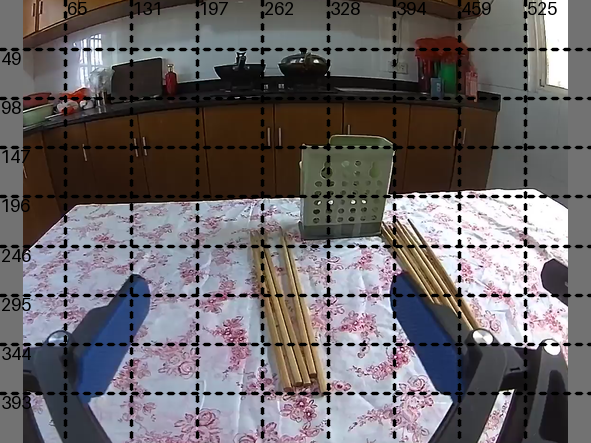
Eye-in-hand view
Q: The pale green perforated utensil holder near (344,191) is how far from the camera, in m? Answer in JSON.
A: {"estimate_m": 0.40}
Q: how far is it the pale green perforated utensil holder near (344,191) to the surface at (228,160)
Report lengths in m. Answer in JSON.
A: {"estimate_m": 1.22}
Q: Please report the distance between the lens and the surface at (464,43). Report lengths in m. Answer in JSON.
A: {"estimate_m": 1.68}
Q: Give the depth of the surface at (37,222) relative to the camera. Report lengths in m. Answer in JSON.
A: {"estimate_m": 1.26}
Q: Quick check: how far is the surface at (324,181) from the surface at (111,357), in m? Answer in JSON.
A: {"estimate_m": 0.34}
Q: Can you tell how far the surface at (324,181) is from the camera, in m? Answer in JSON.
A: {"estimate_m": 0.39}
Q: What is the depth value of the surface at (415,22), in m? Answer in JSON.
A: {"estimate_m": 1.72}
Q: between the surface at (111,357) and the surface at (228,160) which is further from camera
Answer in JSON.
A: {"estimate": "surface at (228,160)"}
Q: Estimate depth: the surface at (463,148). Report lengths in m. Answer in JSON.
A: {"estimate_m": 1.63}
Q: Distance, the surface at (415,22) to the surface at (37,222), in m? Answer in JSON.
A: {"estimate_m": 3.01}
